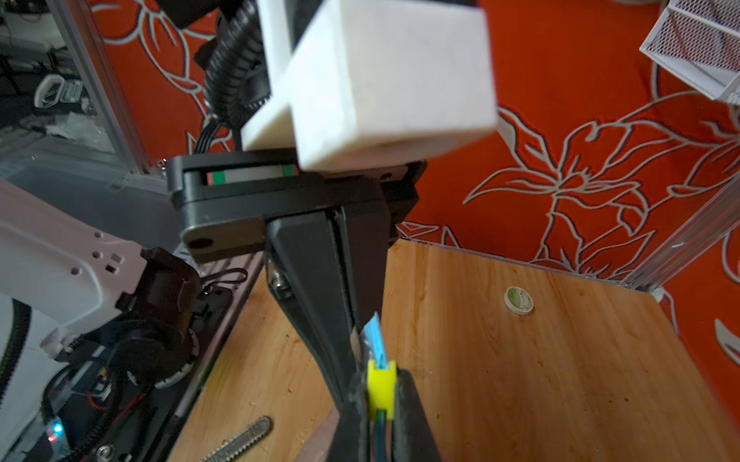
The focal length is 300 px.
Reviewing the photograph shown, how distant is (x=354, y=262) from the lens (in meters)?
0.12

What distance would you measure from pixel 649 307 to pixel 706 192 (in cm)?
20.5

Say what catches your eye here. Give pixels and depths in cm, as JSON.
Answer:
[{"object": "blue zip strip", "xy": [374, 334], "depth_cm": 10.0}]

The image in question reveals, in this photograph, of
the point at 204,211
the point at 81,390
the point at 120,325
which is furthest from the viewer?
the point at 81,390

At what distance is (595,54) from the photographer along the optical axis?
0.38 meters

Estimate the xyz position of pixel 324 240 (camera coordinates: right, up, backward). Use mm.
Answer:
(-16, -3, -112)

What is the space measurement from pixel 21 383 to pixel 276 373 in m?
0.27

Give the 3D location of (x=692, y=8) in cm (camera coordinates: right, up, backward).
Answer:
(34.9, 22.4, -30.3)

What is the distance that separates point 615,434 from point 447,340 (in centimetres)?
23.4

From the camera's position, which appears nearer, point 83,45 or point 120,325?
point 120,325

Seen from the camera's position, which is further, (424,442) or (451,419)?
(451,419)

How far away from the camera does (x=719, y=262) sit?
484mm

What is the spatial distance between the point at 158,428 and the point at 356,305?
354mm

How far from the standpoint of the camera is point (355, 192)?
0.397 ft

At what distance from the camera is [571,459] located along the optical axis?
14.51 inches

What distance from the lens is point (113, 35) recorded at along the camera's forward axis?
1.498ft

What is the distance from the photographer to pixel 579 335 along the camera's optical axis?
0.49 meters

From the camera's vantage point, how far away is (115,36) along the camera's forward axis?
456 millimetres
